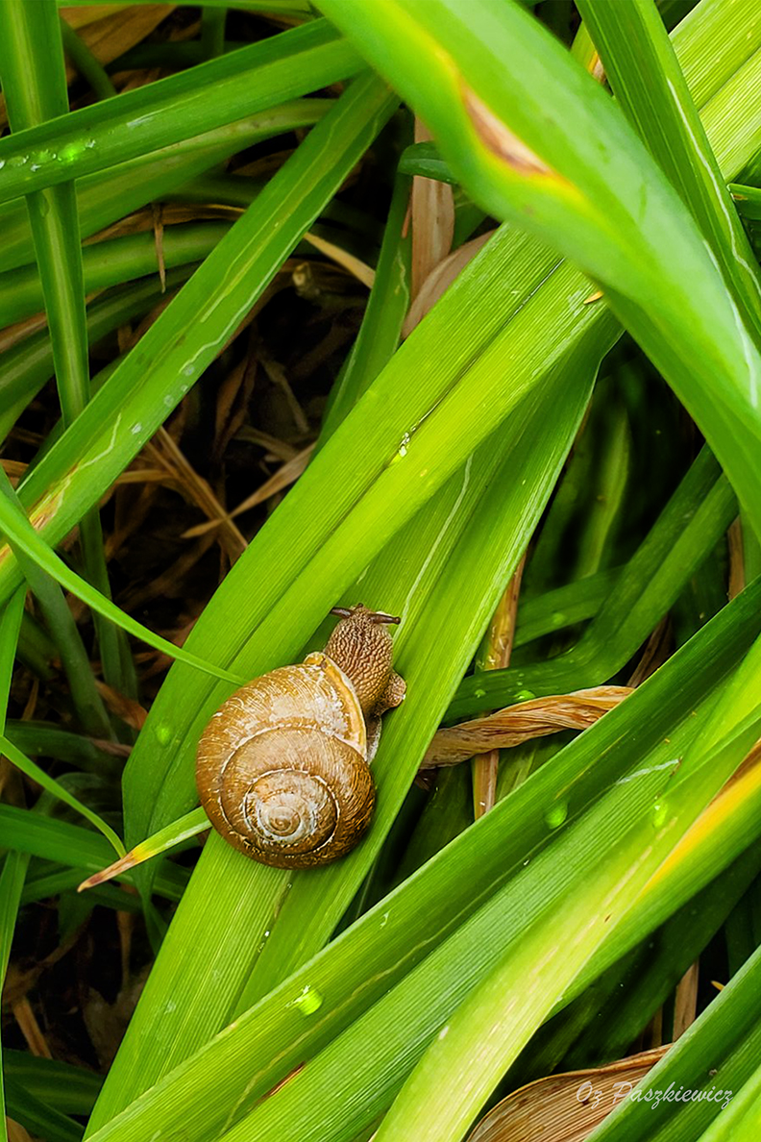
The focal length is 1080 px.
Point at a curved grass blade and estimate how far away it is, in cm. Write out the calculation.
Position in the image: (152, 848)
Endpoints: (77, 890), (206, 815)
Size in pixels = √((206 - 77)² + (890 - 815)²) = 149 px
Physical size ≈ 1.8 cm
Distance from the camera = focal length · physical size / size in pixels = 1080 · 1.8 / 149 = 13.0 cm
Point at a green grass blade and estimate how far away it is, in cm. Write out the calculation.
Position in the image: (623, 601)
Endpoints: (450, 720), (730, 493)
Size in pixels = √((730 - 450)² + (720 - 493)²) = 360 px
Physical size ≈ 5.1 cm
Distance from the camera = focal length · physical size / size in pixels = 1080 · 5.1 / 360 = 15.3 cm
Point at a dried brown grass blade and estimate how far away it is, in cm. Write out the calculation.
Position in the image: (522, 723)
Endpoints: (424, 757), (631, 691)
Size in pixels = √((631 - 424)² + (757 - 691)²) = 217 px
Physical size ≈ 3.0 cm
Distance from the camera = focal length · physical size / size in pixels = 1080 · 3.0 / 217 = 14.9 cm
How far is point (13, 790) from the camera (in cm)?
19.5
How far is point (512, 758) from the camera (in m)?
0.15
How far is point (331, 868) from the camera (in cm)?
13.3
